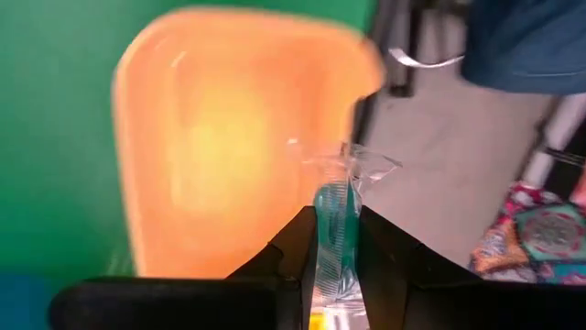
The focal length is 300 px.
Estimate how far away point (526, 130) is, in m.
1.453
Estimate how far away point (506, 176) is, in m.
1.548
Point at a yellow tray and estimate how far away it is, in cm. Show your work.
Location: (221, 137)
Opposite edges: (116, 143), (341, 143)
Size in pixels = 341 - 116 = 225 px
Actual size: about 12.9 cm
Depth = focal length * actual size / size in pixels = 300 * 12.9 / 225 = 17.2 cm
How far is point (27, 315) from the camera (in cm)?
15.2
